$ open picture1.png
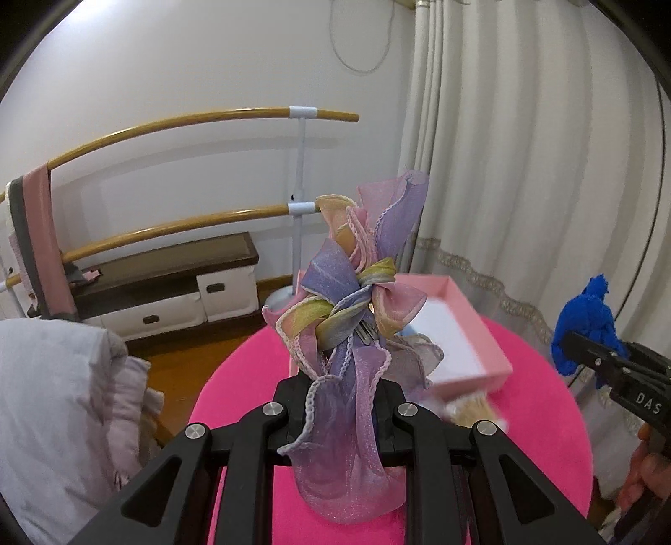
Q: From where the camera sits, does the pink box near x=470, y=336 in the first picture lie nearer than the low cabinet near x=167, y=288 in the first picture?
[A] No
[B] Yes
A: [B] Yes
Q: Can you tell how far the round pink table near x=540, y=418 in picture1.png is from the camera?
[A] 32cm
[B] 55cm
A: [A] 32cm
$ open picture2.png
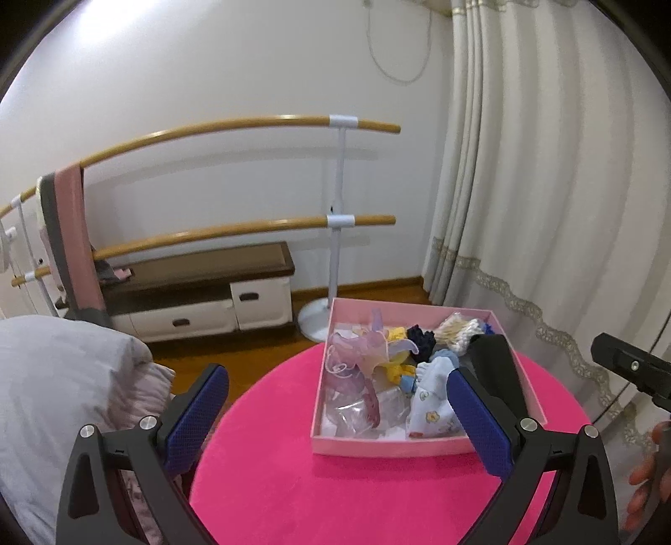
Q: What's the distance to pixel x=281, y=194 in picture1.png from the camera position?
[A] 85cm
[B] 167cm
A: [B] 167cm
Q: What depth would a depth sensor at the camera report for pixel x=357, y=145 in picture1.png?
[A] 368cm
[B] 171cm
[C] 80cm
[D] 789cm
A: [B] 171cm
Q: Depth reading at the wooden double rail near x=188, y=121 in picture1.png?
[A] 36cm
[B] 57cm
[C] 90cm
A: [C] 90cm
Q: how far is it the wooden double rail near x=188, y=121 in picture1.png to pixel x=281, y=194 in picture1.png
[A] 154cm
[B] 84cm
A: [B] 84cm
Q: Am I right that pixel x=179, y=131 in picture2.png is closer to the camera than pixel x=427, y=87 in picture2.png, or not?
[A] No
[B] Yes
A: [B] Yes
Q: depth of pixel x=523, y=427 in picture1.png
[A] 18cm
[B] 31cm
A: [B] 31cm
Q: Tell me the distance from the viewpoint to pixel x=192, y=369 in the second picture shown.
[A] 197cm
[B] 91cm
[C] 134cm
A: [C] 134cm
